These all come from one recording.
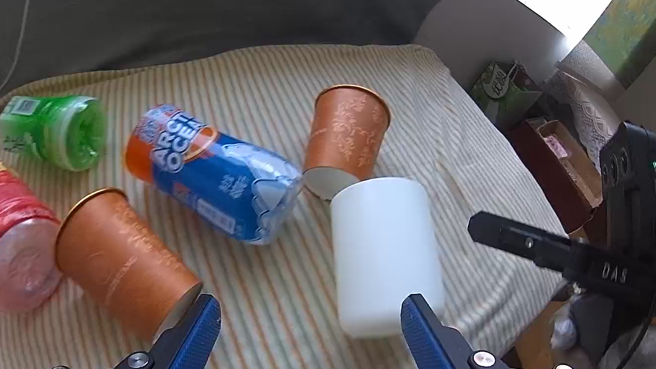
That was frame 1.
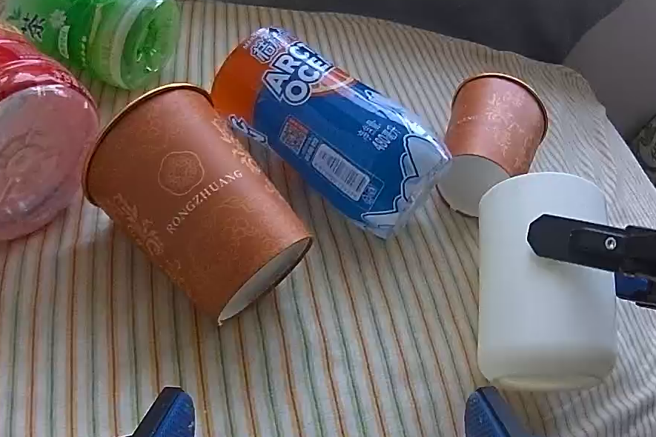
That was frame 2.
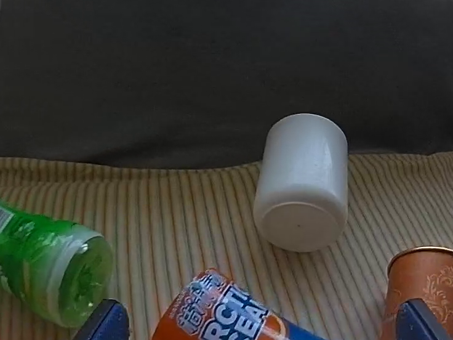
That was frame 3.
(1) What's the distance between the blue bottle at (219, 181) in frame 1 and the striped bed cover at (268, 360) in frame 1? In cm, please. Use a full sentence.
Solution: The direct distance between the blue bottle at (219, 181) in frame 1 and the striped bed cover at (268, 360) in frame 1 works out to 12.1 cm.
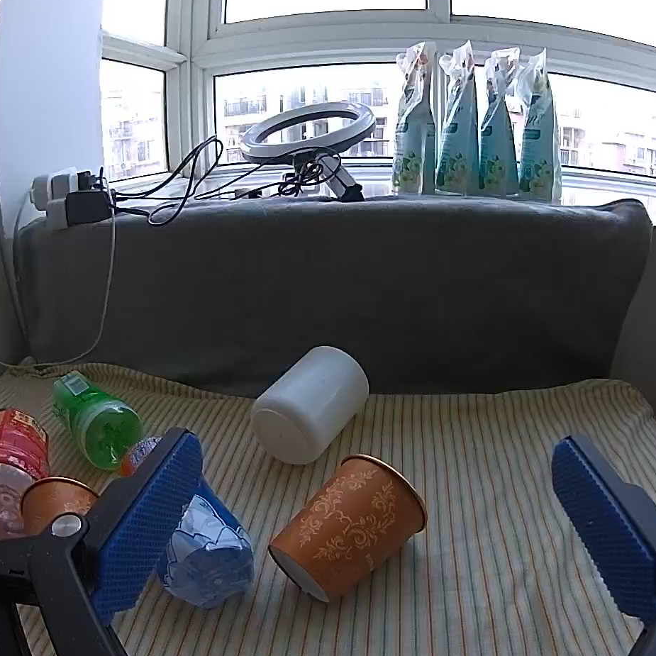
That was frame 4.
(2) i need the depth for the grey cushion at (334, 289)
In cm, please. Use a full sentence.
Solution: The grey cushion at (334, 289) has a depth from the camera of 46.0 cm.
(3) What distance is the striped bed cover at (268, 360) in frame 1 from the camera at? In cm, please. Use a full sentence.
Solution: Measured from the camera, the striped bed cover at (268, 360) in frame 1 is 18.7 cm away.
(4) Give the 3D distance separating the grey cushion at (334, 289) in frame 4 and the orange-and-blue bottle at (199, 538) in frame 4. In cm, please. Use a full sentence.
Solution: The orange-and-blue bottle at (199, 538) in frame 4 lies at a distance from the grey cushion at (334, 289) in frame 4 of about 30.0 cm.
